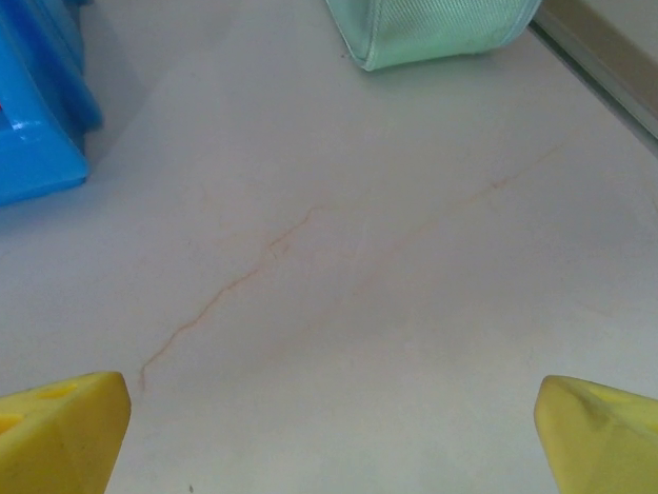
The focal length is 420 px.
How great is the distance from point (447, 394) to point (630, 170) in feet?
0.515

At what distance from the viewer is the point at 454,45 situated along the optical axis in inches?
9.06

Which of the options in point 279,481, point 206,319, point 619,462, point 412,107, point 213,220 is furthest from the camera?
point 412,107

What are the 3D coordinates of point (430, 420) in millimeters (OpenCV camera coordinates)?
(38, 65, 155)

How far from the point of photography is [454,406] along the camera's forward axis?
15.7 cm

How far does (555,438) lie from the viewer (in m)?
0.088

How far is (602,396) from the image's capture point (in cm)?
8.0

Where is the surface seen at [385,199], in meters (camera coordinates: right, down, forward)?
(0.028, -0.024, 0.207)

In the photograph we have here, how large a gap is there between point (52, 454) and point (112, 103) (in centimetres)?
22.9

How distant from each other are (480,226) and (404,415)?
0.312 feet

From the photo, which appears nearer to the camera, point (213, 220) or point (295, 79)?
point (213, 220)

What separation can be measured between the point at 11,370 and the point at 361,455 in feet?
0.476

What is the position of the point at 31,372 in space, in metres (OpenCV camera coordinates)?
(-0.121, 0.051, 0.166)

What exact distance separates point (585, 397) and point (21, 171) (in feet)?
0.699

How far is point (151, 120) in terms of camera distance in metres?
0.238

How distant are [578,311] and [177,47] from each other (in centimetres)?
27.9

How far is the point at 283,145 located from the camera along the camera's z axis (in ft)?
0.743

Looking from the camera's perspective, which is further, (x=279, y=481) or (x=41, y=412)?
(x=279, y=481)

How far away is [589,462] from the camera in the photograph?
0.077 m

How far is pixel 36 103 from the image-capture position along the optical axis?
0.518 ft

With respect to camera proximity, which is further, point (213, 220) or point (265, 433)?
point (213, 220)

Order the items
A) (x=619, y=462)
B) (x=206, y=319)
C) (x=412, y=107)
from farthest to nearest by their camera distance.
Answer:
(x=412, y=107), (x=206, y=319), (x=619, y=462)

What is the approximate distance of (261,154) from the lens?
0.224 meters
